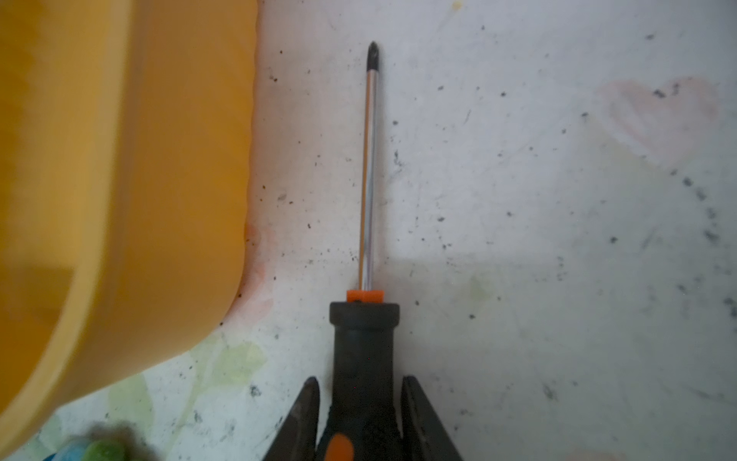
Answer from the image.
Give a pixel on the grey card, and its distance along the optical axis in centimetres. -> No grey card visible
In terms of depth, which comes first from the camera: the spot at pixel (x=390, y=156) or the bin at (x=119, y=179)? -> bin at (x=119, y=179)
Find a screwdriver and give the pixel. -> (x=364, y=347)
